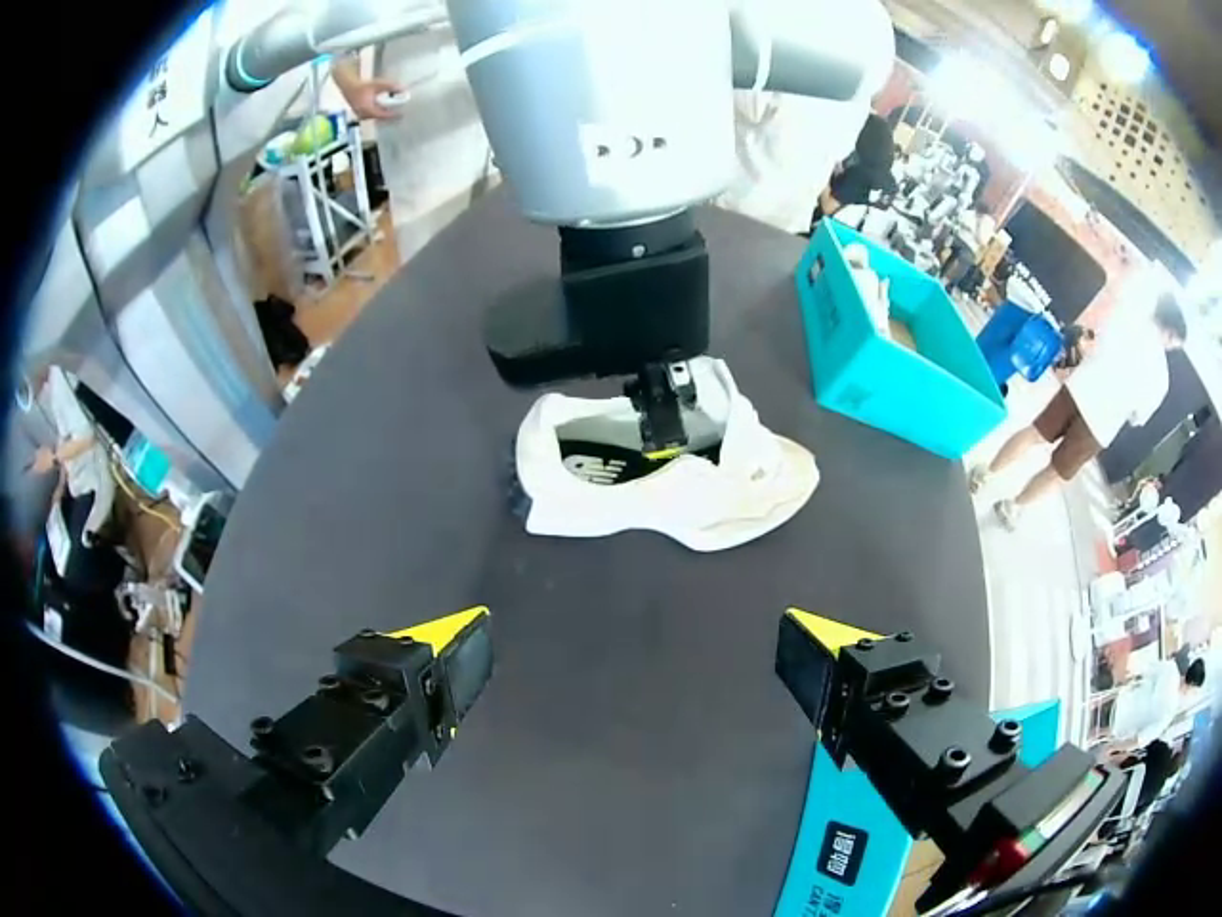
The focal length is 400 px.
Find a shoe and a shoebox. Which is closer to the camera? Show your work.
Shoe: pixel (739, 482), depth ≈ 32.4 cm
Shoebox: pixel (923, 386), depth ≈ 42.1 cm
Comparison: 32.4 < 42.1
Closer: shoe
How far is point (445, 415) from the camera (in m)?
0.383
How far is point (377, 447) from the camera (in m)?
0.349
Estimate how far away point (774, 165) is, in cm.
95.7
